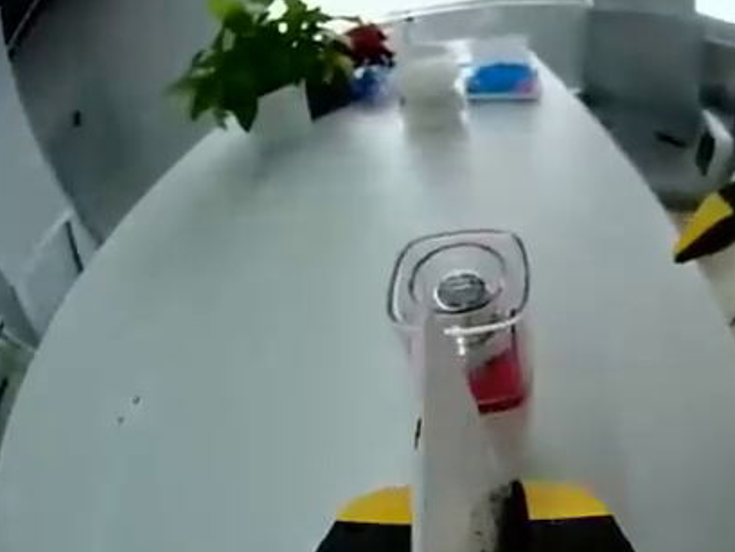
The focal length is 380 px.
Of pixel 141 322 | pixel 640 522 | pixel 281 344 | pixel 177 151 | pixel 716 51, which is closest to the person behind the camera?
pixel 640 522

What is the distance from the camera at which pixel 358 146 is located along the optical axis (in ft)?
2.14

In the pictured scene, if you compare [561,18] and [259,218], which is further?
[561,18]

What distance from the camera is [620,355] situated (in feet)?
0.75

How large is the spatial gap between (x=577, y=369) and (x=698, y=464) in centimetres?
11.4

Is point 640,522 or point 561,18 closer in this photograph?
point 640,522

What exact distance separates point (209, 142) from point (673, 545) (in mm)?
1404

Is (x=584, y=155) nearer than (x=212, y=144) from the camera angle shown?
Yes

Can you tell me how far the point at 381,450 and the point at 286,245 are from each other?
0.30m

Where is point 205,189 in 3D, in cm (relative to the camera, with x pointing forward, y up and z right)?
(78.1, 19.5, -36.7)

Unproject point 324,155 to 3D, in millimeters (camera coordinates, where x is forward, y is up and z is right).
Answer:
(669, 218, -86)

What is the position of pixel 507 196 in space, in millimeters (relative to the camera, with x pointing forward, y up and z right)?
(410, 94, 157)

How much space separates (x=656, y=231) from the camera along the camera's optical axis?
0.992ft

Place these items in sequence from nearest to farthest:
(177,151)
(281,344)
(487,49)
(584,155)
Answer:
(281,344) < (584,155) < (487,49) < (177,151)

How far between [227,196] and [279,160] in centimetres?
12.5

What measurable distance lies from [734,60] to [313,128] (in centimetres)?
198.0

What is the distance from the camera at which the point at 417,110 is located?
59.6 cm

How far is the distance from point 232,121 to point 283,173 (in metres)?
0.81

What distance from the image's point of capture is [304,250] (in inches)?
17.85

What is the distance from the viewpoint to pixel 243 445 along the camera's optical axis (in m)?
0.28

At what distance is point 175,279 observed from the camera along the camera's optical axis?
0.53 metres

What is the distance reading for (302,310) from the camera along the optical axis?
0.38 metres

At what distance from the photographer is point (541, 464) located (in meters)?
0.20
